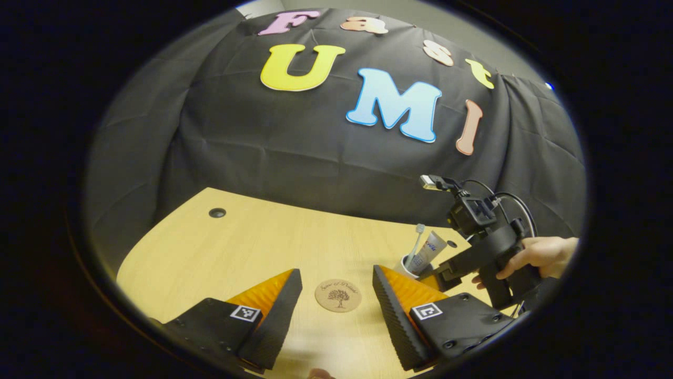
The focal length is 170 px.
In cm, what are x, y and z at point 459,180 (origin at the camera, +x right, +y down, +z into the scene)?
(66.4, -8.7, 73.2)

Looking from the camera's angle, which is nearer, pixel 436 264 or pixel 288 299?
pixel 288 299

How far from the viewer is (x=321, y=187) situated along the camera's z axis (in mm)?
746

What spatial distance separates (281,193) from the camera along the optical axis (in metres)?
0.746

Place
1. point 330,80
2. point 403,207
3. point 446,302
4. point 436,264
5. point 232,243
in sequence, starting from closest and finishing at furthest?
point 446,302
point 232,243
point 436,264
point 330,80
point 403,207

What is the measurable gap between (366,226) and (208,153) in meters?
0.815

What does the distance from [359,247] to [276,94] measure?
751 mm

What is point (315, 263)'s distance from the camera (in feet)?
1.274

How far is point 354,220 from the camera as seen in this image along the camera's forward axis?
65.4 centimetres

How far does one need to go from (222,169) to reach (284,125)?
383 mm

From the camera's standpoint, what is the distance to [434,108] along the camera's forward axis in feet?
1.974

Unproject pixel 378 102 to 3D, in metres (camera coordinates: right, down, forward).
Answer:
(0.184, -0.460, 0.623)

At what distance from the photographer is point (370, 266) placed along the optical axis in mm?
421

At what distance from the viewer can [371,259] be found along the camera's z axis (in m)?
0.450

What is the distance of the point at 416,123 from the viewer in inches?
25.24

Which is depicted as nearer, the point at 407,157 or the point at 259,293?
the point at 259,293

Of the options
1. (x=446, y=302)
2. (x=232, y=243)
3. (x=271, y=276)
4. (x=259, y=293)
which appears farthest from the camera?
(x=232, y=243)

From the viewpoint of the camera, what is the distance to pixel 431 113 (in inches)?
24.18

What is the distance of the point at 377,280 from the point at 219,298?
29.9cm

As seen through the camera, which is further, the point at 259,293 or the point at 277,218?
the point at 277,218

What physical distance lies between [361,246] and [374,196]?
0.329 m

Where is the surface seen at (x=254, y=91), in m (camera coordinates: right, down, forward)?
(-0.358, -0.513, 0.542)

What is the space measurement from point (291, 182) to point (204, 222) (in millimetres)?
424
